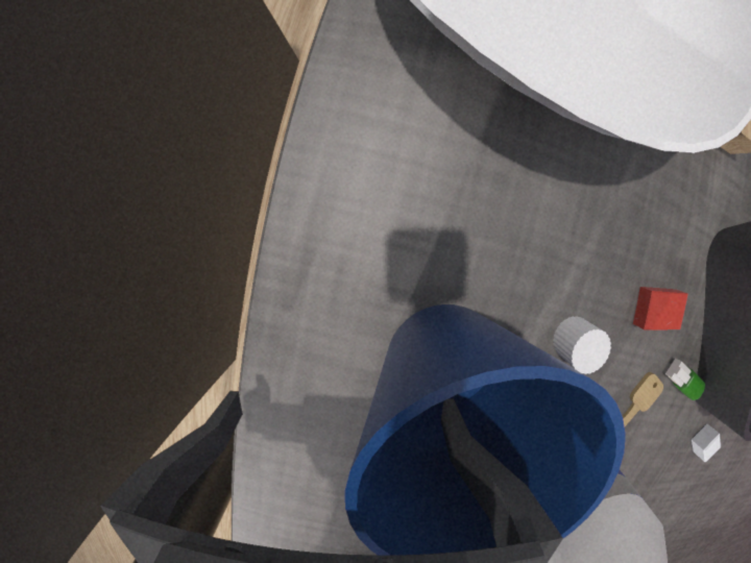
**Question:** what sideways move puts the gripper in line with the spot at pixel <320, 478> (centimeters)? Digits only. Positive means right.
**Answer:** -1.6

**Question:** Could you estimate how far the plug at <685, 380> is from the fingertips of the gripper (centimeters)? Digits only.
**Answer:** 20.4

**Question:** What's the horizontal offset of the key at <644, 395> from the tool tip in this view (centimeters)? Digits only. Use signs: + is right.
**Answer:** 17.7

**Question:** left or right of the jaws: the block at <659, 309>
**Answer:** right

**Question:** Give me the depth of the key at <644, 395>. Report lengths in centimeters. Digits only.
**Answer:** 16.7

